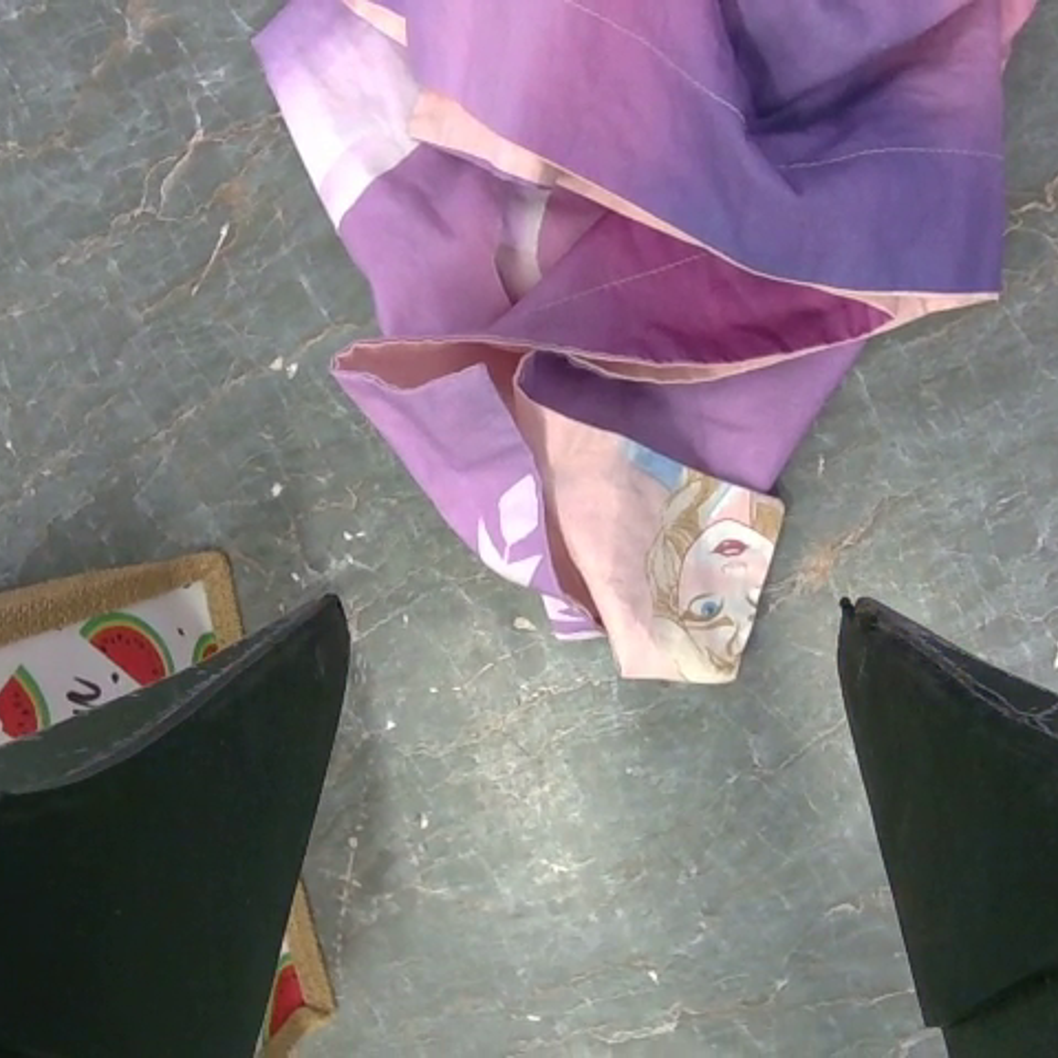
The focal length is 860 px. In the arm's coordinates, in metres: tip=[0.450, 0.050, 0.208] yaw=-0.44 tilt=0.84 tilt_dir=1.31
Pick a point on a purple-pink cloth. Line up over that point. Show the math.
Purple-pink cloth: at (567, 188)
Spot straight below the gripper: (683, 547)
Error right in the picture ≈ -0.041 m
Error up in the picture ≈ 0.128 m
Picture right, in the arm's axes = (cos(yaw), sin(yaw)) = (cos(-0.44), sin(-0.44)) = (0.905, -0.426)
Picture up, in the arm's axes = (-sin(yaw), cos(yaw)) = (0.426, 0.905)
Move = error right × picture right + error up × picture up = -0.041 × (0.905, -0.426) + 0.128 × (0.426, 0.905) = (0.017, 0.133) m
Goal = tip + move = (0.450, 0.050) + (0.017, 0.133) = (0.467, 0.183) m
Distance to move = √(0.017² + 0.133²) = 0.134 m
Lined up before the move (within 0.02 m)? 0.134 ≥ 0.02, so no
